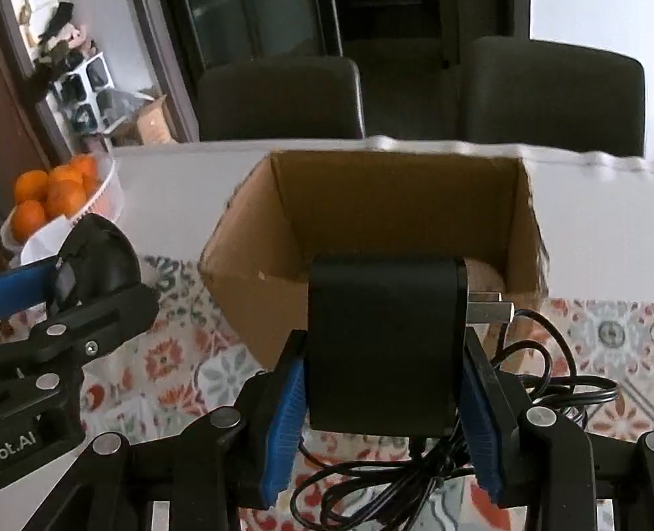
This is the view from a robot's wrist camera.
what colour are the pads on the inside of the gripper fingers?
Blue
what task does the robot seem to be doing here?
It seems to be moving a black power adapter into or out of an open box.
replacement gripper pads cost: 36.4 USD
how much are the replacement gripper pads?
The replacement gripper pads cost 36.4 USD.
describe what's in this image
A black gripper with blue pads holds a black power adapter in front of an open cardboard box on a table, with a bowl of orange fruit, cables and chairs around it.
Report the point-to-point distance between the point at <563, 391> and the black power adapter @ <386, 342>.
The distance is about 0.078 m.
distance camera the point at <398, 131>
Maybe 1.981 m.
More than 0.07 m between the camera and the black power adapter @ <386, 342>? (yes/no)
yes
